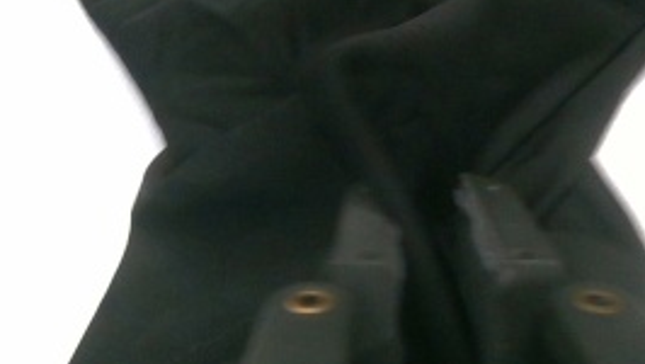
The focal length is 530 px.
<question>Looking at this photo, what's the depth of pixel (631, 110), in mm?</question>
<answer>145 mm</answer>
<question>If I'm looking through this camera, how far away is pixel (263, 15), in mm?</question>
<answer>129 mm</answer>
<question>Pixel (389, 224) and pixel (112, 200): which one is nearer to the camera?</question>
<answer>pixel (389, 224)</answer>
<question>What's the z-distance of pixel (61, 289) from the camera, in mm?</question>
<answer>119 mm</answer>
